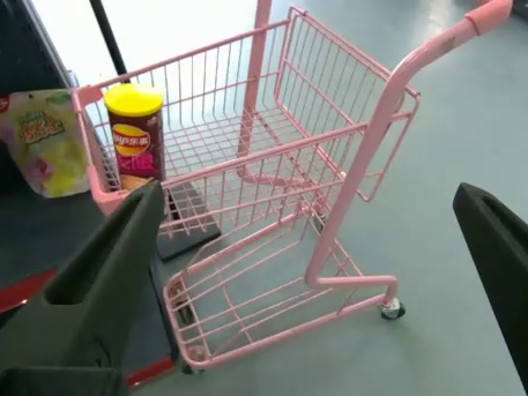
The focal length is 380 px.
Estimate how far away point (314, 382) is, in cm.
102.9
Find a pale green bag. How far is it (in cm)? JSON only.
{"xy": [42, 137], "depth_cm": 69.5}
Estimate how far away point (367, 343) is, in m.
1.10
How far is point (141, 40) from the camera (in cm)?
233.3
